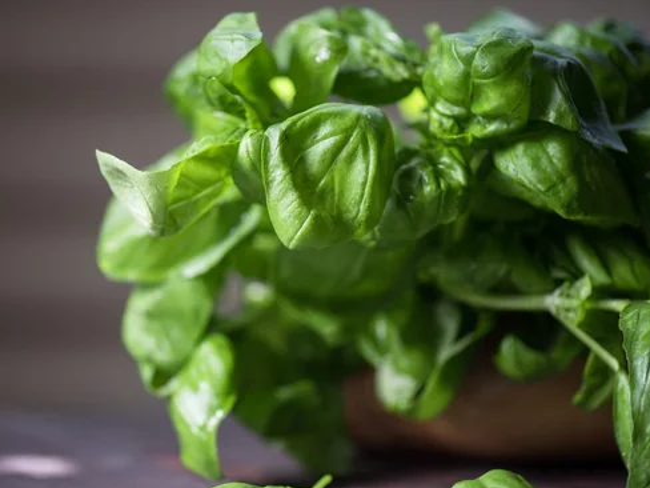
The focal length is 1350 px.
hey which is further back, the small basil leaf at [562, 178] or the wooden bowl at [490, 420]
wooden bowl

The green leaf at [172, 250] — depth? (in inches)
20.6

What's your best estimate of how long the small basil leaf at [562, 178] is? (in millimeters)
51

